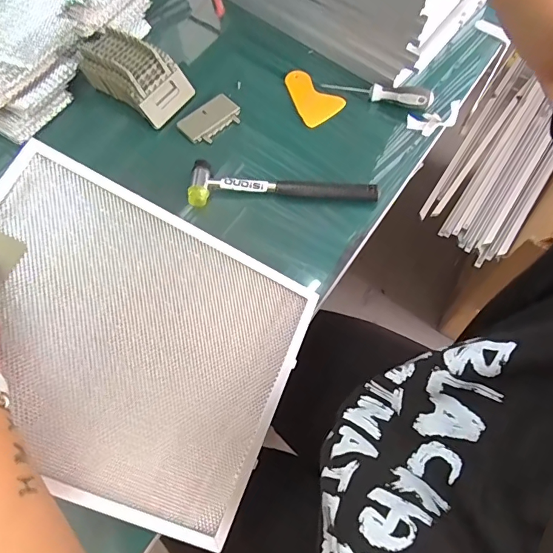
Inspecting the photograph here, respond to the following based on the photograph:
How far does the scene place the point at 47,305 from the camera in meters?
0.412

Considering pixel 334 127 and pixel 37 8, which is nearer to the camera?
pixel 37 8

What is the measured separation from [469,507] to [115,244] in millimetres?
371

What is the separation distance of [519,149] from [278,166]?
477 millimetres

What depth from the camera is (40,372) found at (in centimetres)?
39.8

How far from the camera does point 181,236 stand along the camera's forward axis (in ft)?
1.559

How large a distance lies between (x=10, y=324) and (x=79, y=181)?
15.2 cm

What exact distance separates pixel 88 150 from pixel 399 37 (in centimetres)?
50.0

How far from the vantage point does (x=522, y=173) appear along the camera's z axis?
635mm

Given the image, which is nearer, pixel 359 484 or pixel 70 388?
pixel 359 484

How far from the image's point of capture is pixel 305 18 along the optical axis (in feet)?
2.183

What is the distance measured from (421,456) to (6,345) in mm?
348

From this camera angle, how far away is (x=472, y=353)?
0.282m

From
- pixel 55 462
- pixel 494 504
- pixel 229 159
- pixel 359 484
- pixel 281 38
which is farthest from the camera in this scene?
pixel 229 159

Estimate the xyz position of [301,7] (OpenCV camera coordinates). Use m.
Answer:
(0.037, -0.396, 0.656)

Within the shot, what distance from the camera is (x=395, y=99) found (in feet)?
2.071

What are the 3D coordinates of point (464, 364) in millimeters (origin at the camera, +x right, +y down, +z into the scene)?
(119, 56, 283)

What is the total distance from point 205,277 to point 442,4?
0.407 meters

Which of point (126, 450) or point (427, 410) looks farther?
point (126, 450)

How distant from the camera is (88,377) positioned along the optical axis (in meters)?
0.417

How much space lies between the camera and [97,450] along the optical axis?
408mm

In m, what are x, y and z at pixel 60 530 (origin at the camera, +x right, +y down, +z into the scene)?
(-0.139, 0.163, 0.286)

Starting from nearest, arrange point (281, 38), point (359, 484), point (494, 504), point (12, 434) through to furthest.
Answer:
point (494, 504), point (359, 484), point (12, 434), point (281, 38)
